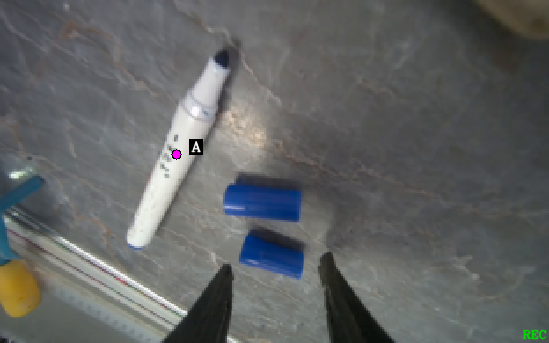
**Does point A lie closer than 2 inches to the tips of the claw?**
Nope

